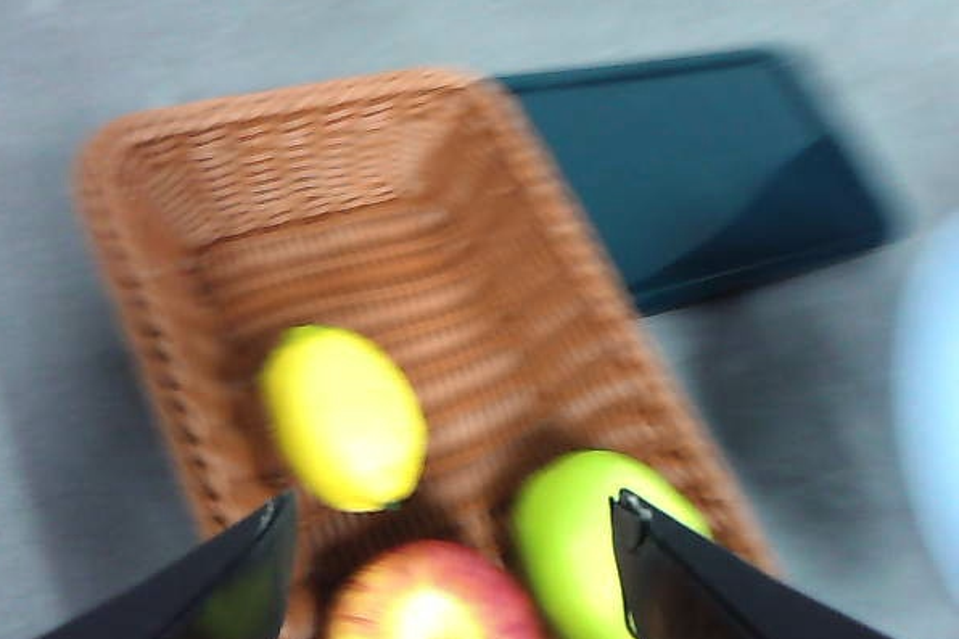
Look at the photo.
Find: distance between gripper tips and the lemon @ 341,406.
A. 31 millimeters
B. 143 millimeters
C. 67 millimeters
B
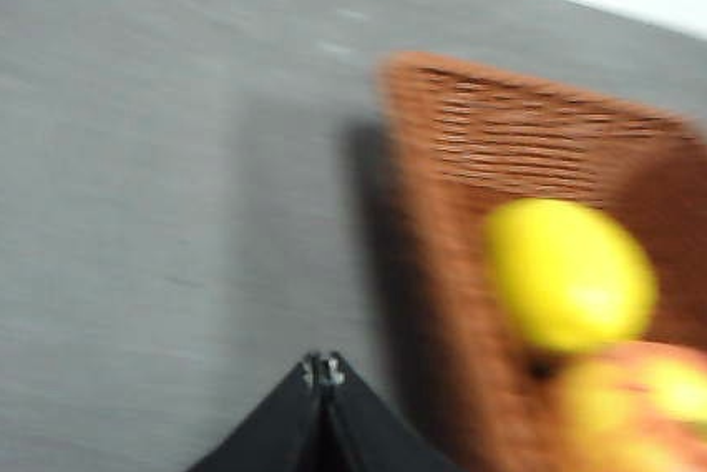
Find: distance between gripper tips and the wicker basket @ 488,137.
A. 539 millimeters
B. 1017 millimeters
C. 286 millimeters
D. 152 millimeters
C
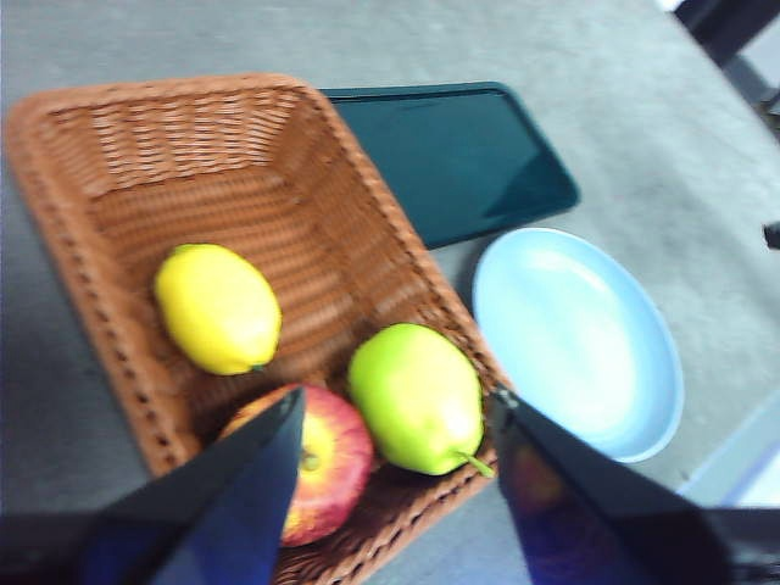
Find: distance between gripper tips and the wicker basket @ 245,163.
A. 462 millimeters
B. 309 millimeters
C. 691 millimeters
B
